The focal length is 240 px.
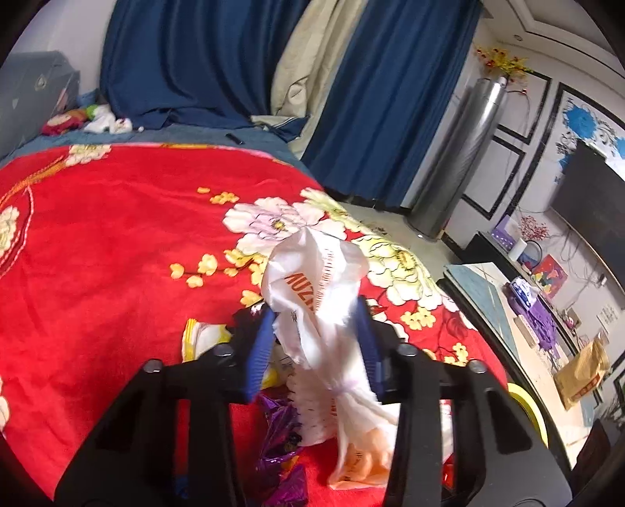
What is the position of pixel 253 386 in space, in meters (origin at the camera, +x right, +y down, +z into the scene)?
(-0.019, 0.045, 0.067)

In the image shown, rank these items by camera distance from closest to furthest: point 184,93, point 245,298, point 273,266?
point 273,266, point 245,298, point 184,93

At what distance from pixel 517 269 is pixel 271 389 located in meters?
2.04

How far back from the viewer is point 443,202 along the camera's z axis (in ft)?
6.78

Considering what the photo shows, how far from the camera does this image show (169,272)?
186 millimetres

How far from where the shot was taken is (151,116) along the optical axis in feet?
2.83

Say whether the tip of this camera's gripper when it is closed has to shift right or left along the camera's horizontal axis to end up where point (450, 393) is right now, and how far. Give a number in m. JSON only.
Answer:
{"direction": "right", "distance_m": 0.047}

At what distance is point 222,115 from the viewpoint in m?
1.23

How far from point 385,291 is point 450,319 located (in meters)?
0.11

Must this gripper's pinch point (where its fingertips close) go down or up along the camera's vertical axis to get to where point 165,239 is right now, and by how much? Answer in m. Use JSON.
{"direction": "up", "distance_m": 0.044}

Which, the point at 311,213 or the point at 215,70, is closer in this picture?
the point at 311,213

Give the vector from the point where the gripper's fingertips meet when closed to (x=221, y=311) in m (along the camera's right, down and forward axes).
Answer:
(-0.076, 0.018, 0.057)

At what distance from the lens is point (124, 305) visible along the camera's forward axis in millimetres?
139

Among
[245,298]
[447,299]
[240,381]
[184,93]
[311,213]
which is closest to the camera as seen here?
[240,381]

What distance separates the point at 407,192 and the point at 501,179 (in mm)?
1041

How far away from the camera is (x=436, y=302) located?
0.975ft

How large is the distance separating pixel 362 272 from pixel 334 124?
67.45 inches

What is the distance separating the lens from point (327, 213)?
0.38 meters

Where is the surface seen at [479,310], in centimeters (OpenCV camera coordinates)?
(57.7, 21.6, 66.8)

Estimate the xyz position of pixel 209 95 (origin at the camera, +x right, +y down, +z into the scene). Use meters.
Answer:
(-0.623, -0.922, 1.141)

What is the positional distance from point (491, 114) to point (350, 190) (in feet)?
5.32

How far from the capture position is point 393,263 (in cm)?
33.6

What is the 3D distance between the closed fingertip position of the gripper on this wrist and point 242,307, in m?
0.10

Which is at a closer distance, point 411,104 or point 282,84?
point 282,84

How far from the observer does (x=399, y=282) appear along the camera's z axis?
31.2 centimetres
